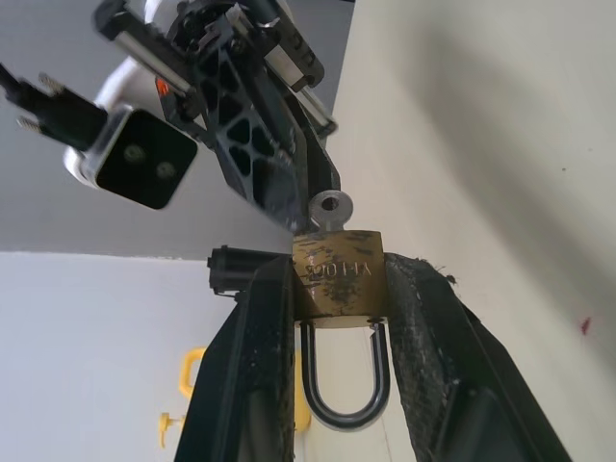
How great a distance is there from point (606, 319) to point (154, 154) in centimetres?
19.3

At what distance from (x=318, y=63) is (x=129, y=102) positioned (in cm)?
8.0

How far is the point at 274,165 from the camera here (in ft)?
0.34

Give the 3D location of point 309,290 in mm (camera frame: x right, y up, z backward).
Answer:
(0, -13, -90)

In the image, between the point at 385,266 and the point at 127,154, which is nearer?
the point at 385,266

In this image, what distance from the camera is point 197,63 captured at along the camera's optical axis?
126 mm

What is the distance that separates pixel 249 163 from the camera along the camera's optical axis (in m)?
0.11

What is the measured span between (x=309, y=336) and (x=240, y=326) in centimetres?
2.7

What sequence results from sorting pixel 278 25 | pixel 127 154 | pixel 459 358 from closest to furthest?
pixel 459 358 < pixel 278 25 < pixel 127 154

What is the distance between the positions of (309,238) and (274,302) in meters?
0.03

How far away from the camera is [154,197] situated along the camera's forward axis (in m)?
0.18

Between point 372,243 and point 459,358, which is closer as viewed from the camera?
point 459,358

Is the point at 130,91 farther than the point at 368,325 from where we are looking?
Yes

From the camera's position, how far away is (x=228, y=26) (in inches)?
4.69

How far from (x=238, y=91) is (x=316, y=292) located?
0.213 ft

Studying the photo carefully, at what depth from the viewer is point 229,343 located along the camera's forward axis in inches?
2.67

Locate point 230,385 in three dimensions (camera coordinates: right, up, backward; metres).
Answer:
(-0.012, -0.024, -0.060)

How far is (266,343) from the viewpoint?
2.51 inches

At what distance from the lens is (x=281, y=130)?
0.10 meters

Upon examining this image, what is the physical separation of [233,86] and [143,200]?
88 millimetres

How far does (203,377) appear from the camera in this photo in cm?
6.2

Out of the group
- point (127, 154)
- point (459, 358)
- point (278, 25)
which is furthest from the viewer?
point (127, 154)

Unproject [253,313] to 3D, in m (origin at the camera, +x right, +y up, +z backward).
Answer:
(-0.010, -0.015, -0.072)
